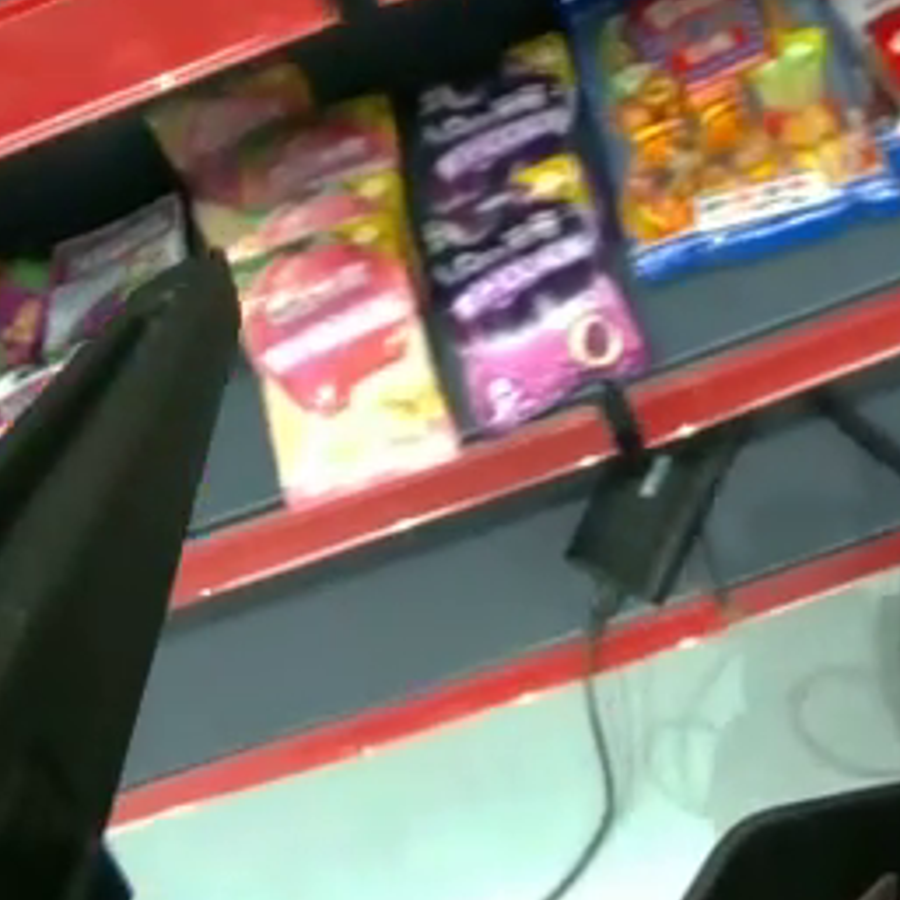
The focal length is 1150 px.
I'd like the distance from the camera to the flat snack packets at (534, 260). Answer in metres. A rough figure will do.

The z-distance from the camera to the flat snack packets at (534, 260) is 0.71 meters.

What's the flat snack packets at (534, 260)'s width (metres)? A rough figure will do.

A grasp on the flat snack packets at (534, 260) requires a jaw opening of about 0.12 meters.

